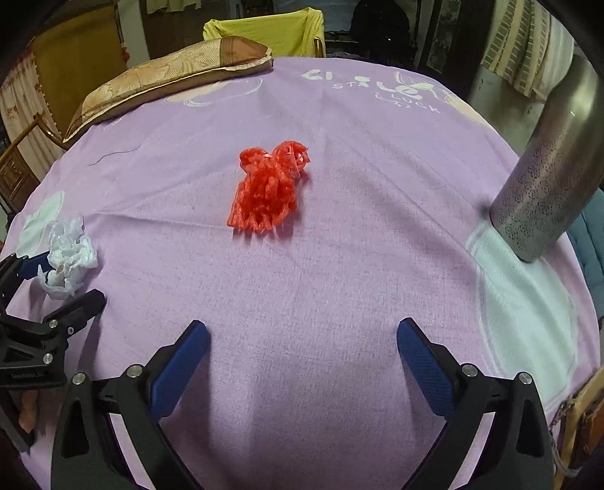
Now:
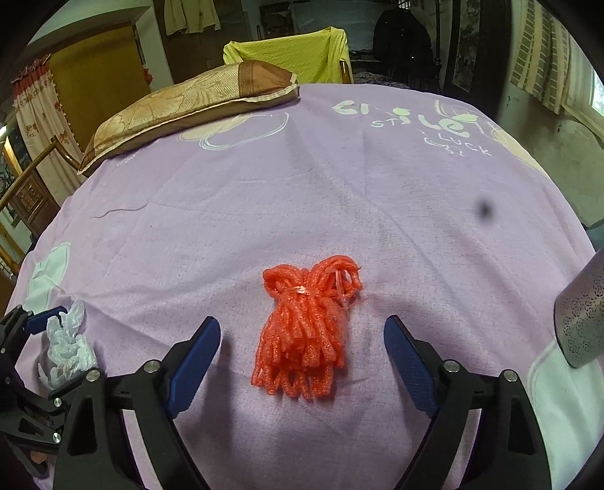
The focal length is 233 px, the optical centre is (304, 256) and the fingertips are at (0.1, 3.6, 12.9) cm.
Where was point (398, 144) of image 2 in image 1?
[352, 98]
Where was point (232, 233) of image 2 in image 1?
[215, 150]
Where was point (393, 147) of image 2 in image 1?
[347, 100]
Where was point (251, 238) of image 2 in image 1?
[230, 150]
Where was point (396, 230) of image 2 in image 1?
[339, 141]
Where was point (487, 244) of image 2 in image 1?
[419, 156]
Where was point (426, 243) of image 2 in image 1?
[363, 150]
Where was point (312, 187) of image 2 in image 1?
[277, 121]
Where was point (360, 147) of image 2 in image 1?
[319, 99]
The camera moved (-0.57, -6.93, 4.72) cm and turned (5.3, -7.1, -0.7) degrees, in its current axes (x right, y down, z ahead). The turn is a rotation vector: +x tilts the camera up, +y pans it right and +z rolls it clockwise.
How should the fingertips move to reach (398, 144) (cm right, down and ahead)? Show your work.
Match in image 1: (352, 98)
Lens distortion: too large to triangulate
Depth by eye ~ 24.1 cm
Right of the camera ~ 11.4 cm
Down from the camera ~ -13.6 cm
Offset = (right, down, depth) - fingertips = (11.4, -13.6, 24.1) - (0.1, 3.6, 12.9) = (11.3, -17.2, 11.2) cm
Between the fingers? no
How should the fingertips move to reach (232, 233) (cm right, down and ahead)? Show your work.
Match in image 1: (215, 150)
Lens distortion: too large to triangulate
Depth by eye ~ 17.2 cm
Right of the camera ~ -5.5 cm
Down from the camera ~ -1.7 cm
Offset = (right, down, depth) - fingertips = (-5.5, -1.7, 17.2) - (0.1, 3.6, 12.9) = (-5.6, -5.3, 4.3) cm
Between the fingers? no
